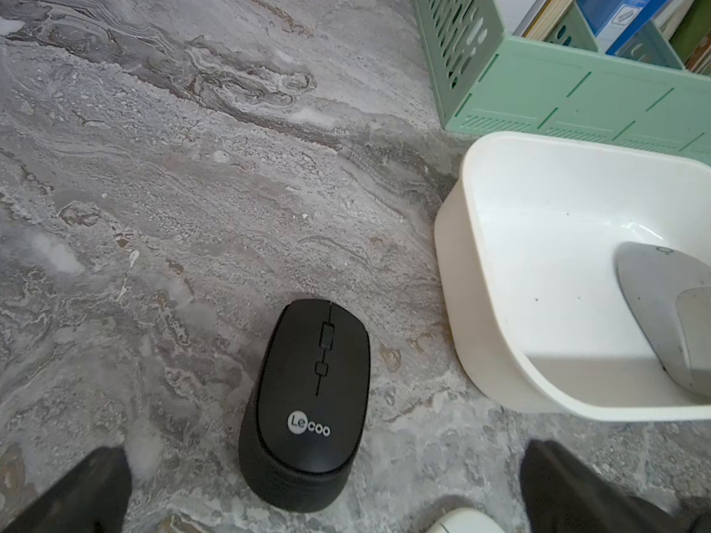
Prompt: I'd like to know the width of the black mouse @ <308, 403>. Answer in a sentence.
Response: The estimated width of the black mouse @ <308, 403> is 0.055 meters.

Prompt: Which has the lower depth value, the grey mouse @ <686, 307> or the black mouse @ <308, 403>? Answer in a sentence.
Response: Of the two, the grey mouse @ <686, 307> and the black mouse @ <308, 403>, the one nearest the camera is the black mouse.

